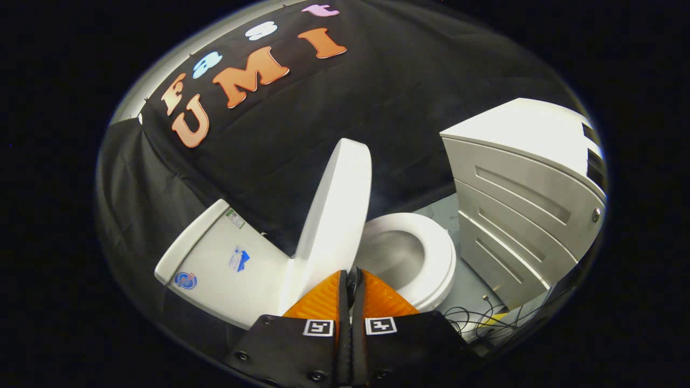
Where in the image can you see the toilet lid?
(335, 210)

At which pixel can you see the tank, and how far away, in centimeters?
(221,264), 32.9 centimeters

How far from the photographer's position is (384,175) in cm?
104.9

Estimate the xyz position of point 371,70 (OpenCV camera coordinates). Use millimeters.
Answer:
(118, -803, 703)

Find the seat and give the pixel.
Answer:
(431, 258)

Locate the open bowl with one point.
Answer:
(391, 253)

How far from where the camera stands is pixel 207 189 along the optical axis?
1.040 m

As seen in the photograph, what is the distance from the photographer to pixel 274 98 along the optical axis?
0.764 meters

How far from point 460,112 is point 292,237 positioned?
1.611m

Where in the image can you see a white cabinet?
(517, 215)

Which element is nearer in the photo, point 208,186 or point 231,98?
point 231,98

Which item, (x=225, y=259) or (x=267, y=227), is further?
(x=267, y=227)

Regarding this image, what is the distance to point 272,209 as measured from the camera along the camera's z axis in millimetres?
1152

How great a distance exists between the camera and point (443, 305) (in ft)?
1.500

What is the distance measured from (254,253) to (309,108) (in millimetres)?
847

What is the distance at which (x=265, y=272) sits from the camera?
0.465 meters

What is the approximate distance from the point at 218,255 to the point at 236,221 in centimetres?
20.5

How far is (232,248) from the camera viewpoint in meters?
0.413

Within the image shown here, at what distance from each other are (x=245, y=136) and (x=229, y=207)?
611mm

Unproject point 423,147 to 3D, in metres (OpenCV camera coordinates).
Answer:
(0.449, -0.344, 0.956)

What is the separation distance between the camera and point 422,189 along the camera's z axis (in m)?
1.107

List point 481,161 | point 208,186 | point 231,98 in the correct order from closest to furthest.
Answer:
point 481,161, point 231,98, point 208,186
